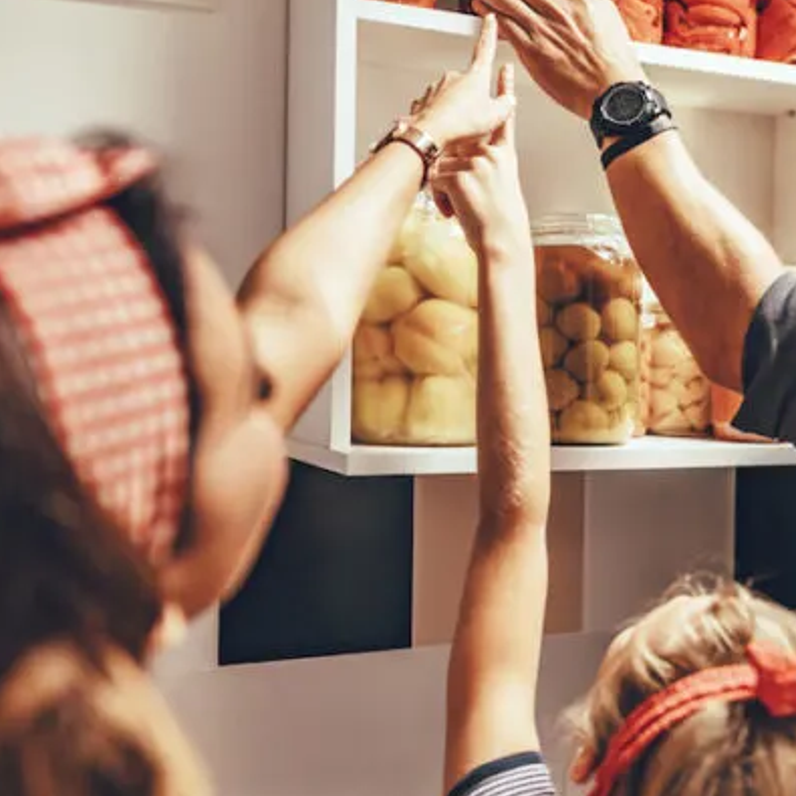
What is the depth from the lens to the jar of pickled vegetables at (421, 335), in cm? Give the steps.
Edges: (421, 192), (416, 446)
True span parallel to the image plane ≈ 20.5 cm
Span in the image = √((421 − 416)² + (446 − 192)²) = 254 px
Focal length ≈ 1270 px
Depth = focal length × true span / span in the image = 1270 × 20.5 / 254 = 102.5 cm
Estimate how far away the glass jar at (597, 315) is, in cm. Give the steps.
Edges: (587, 214), (602, 445)
True span parallel to the image plane ≈ 19.7 cm
Span in the image = √((602 − 587)² + (445 − 214)²) = 231 px
Depth = focal length × true span / span in the image = 1270 × 19.7 / 231 = 108.3 cm
